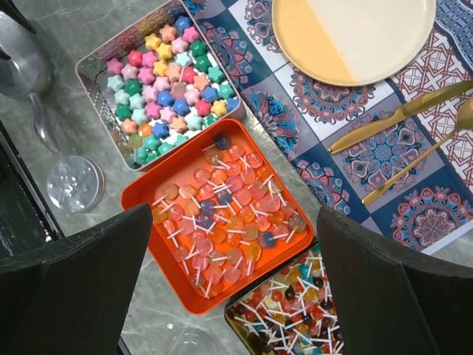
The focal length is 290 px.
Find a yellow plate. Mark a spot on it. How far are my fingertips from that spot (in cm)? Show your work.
Where the fingertips would meet: pixel (231, 212), depth: about 14.9 cm
Yellow plate: pixel (344, 42), depth: about 38.5 cm
Ahead = object depth - fingertip depth = 38.5 - 14.9 = 23.6 cm
Right of the fingertips: about 14.1 cm
Down from the fingertips: about -19.7 cm
Straight-line distance = sqrt(ahead^2 + right^2 + down^2) = sqrt(23.6^2 + 14.1^2 + (-19.7)^2) = 33.8 cm
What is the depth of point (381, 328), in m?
0.079
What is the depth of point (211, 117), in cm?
39.7
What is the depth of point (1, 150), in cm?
45.0
